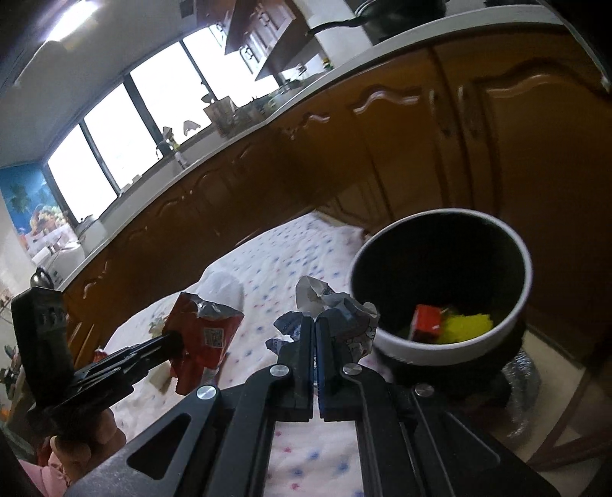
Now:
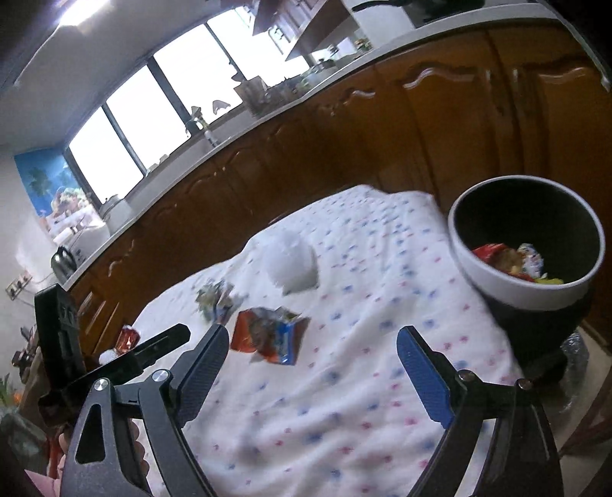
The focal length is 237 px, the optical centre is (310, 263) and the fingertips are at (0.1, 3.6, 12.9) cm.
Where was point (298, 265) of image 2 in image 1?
[224, 305]
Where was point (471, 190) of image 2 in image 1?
[385, 231]
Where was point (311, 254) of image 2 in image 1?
[239, 294]
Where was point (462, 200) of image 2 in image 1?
[372, 243]
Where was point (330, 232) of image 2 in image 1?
[260, 271]
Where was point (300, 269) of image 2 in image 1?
[226, 309]
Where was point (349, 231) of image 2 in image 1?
[275, 271]
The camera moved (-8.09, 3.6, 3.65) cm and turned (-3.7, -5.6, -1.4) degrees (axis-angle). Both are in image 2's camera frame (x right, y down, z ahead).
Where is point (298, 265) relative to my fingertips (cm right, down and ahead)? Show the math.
Match in image 1: (224, 305)
Lens distortion: too large to triangulate
Depth by eye: about 30.5 cm
Right of the camera = (x - centre x) * depth / focal length = (298 - 310) * 30.5 / 237 = -1.5 cm
Down from the camera = (y - centre y) * depth / focal length = (265 - 263) * 30.5 / 237 = 0.3 cm
From the fingertips = (right, down, depth) - fingertips = (-1.5, 0.3, 30.5) - (0.1, 3.6, 12.9) = (-1.6, -3.3, 17.6) cm
If I closed now, would that point be between the fingertips? no
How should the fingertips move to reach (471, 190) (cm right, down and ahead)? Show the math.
Match in image 1: (385, 231)
Lens distortion: too large to triangulate
Depth by eye: about 24.0 cm
Right of the camera: about 20.5 cm
Down from the camera: about -9.3 cm
From the fingertips = (right, down, depth) - fingertips = (20.5, -9.3, 24.0) - (0.1, 3.6, 12.9) = (20.4, -12.9, 11.1) cm
If I closed now, would that point be between the fingertips? no
